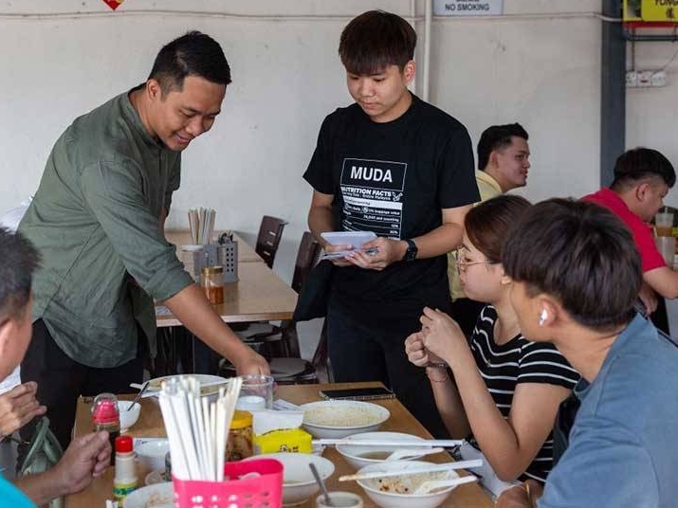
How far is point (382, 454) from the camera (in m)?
2.04
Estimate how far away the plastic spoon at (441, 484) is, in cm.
180.3
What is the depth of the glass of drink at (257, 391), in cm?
225.2
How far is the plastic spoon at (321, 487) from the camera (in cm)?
178.1
